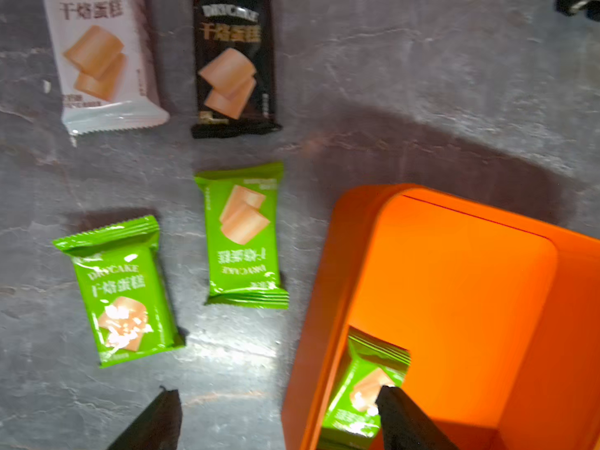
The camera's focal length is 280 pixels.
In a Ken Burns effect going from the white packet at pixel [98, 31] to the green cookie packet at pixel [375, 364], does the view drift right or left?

right

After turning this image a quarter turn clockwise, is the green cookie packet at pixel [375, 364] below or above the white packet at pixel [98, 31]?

below

